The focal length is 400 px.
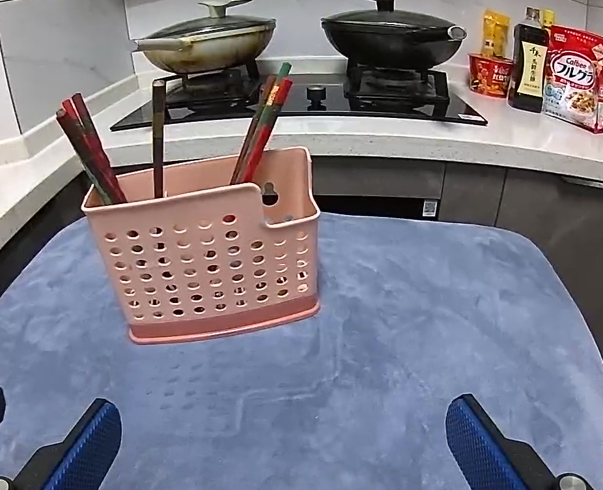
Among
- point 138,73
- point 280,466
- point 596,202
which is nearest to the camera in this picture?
point 280,466

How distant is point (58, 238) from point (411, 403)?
519mm

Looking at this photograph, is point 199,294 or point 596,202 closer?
point 199,294

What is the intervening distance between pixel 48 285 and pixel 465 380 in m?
0.470

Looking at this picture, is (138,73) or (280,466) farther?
(138,73)

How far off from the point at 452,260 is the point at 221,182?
27.6cm

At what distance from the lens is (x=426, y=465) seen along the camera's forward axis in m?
0.247

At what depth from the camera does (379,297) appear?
40.0 centimetres

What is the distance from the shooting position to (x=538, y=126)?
2.465 ft

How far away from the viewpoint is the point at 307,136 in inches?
25.42

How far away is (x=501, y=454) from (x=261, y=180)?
1.010 feet

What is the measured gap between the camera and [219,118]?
0.745 m

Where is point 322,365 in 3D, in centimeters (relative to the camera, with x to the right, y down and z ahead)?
(1.8, 10.1, 33.0)

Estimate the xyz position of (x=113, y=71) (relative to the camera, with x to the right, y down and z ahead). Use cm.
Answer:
(-53.6, -52.2, 101.3)

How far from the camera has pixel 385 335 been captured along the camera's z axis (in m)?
0.356

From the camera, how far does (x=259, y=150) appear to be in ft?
1.009

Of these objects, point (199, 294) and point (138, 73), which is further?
point (138, 73)

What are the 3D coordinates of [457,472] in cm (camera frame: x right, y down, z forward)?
(11.4, 15.8, 24.0)

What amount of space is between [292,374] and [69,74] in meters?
0.908

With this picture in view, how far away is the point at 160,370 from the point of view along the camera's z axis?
0.324 meters

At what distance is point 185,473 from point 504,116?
881mm

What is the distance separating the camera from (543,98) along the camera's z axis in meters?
0.832

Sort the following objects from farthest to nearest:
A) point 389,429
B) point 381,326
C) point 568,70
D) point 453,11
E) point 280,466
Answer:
point 453,11
point 568,70
point 381,326
point 389,429
point 280,466
